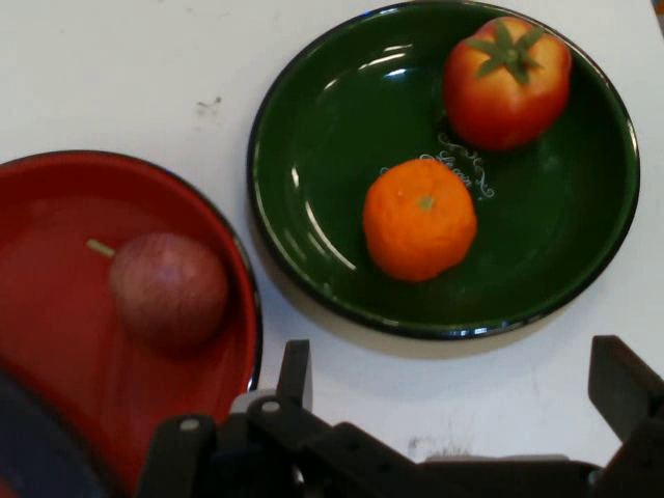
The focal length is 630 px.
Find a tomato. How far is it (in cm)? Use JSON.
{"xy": [506, 83], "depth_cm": 34.9}
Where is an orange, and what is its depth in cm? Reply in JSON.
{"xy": [420, 218], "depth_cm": 33.3}
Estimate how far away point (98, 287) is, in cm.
38.6
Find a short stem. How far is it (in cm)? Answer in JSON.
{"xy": [101, 248], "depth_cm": 38.7}
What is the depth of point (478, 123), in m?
0.363
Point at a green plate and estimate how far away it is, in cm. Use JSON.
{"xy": [312, 208], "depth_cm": 39.3}
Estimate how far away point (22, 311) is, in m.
0.383
